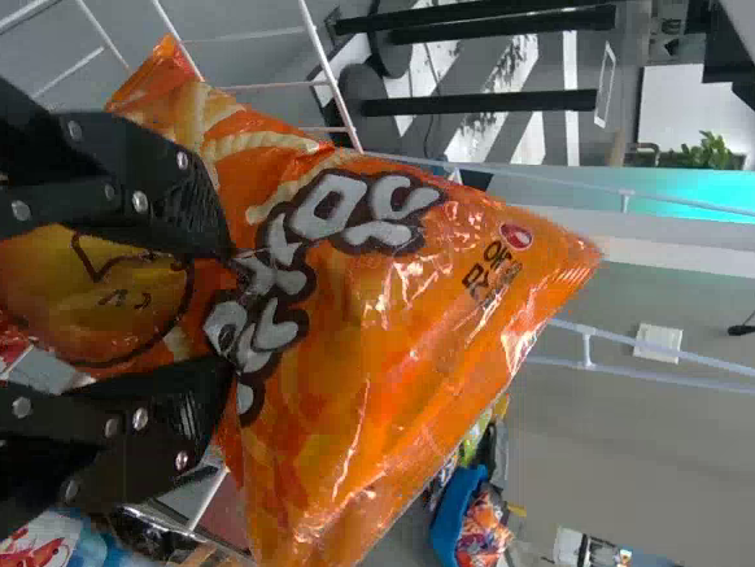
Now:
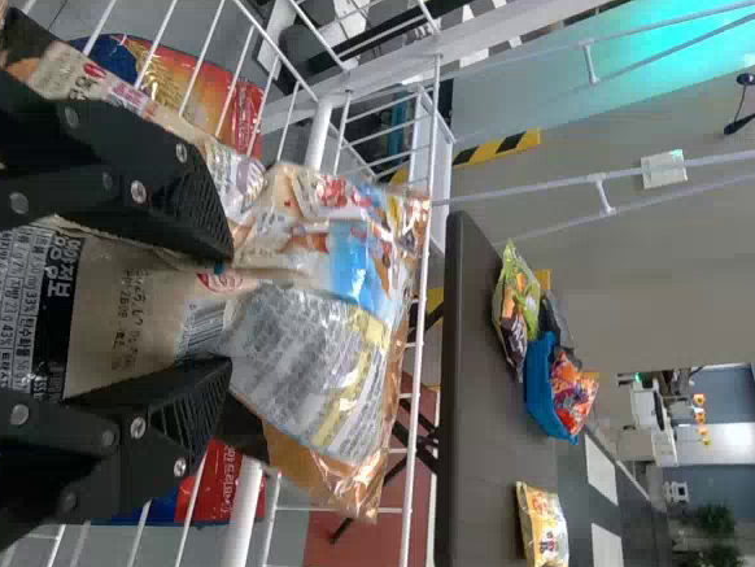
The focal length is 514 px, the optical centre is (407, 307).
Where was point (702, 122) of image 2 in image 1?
[710, 313]
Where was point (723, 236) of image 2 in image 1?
[691, 437]
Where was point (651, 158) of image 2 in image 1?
[650, 329]
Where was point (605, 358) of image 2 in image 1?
[536, 502]
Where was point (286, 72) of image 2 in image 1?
[335, 104]
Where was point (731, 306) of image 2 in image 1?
[676, 507]
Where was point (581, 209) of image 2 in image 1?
[562, 353]
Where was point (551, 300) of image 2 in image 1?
[499, 431]
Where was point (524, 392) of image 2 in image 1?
[432, 520]
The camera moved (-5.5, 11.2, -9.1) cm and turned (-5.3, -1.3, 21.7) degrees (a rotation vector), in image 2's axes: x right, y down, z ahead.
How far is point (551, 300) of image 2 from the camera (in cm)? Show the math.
In image 1: (499, 431)
Lens distortion: small
Without the rotation = (499, 431) rotated by (5.3, 1.3, -21.7) degrees = (540, 339)
Shift in y = 339 − 300 = 39 px
Pixels from centre = 339 − 307 = 32 px
Depth = (focal length × move down − pixels from centre × move ahead) / shift = (514 × 11.2 − 32 × (-9.1)) / 39 = (5756.8 − (-291.2)) / 39 = 6048 / 39 = 155.1 cm
